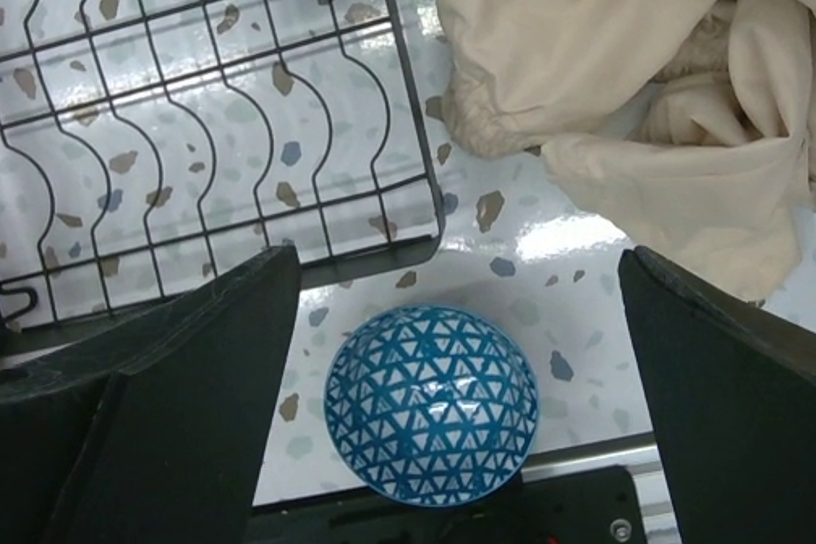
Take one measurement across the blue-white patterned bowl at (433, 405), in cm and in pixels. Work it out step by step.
True span ≈ 11.8 cm
Edges: (324, 407), (538, 407)
Span in pixels = 538 - 324 = 214 px
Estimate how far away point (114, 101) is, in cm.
39.1
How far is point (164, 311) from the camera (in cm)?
10.1
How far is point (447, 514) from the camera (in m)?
0.402
